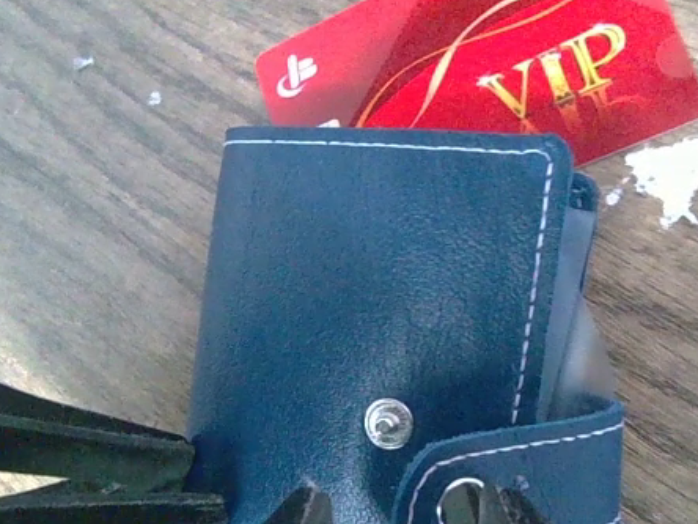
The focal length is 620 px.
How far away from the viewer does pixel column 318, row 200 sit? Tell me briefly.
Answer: The depth is 11.7 centimeters.
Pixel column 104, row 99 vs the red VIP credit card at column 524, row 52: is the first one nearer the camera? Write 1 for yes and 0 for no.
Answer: 0
